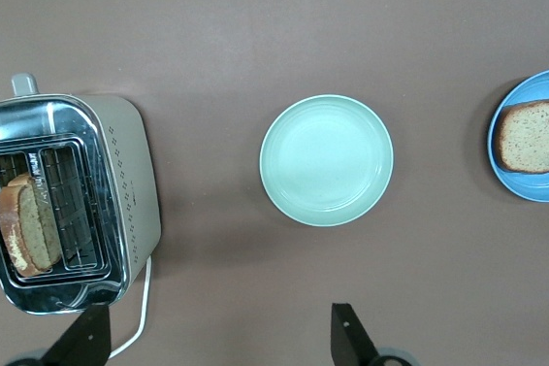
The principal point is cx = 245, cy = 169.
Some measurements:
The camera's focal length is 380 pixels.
Prompt: How is the toaster positioned relative to the camera? Give its x, y, z in mm, where the axes are x forward, y left, z up.
Response: (398, 174, 26)

Prompt: Measured from the camera, what are the coordinates of the bread slice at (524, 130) along x forward, y left, z up? Please use mm.
Response: (547, -409, 57)

